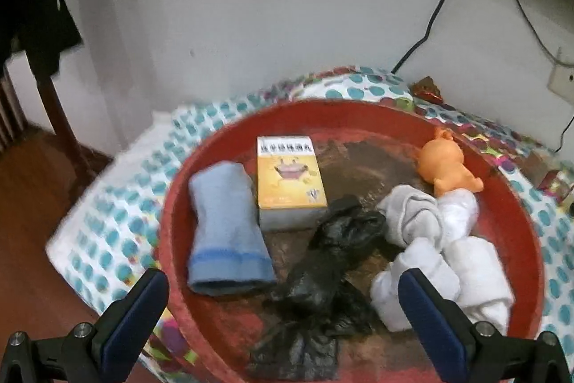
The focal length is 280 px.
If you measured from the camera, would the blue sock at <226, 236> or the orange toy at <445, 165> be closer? The blue sock, it seems.
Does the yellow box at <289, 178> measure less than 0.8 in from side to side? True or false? False
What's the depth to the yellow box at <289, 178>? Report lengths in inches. I'd say 8.6 in.
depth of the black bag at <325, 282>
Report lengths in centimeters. The camera is 15.2 cm from the black bag at <325, 282>.
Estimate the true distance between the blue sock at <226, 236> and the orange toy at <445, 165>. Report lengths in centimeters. Around 20.3 cm, point to point.
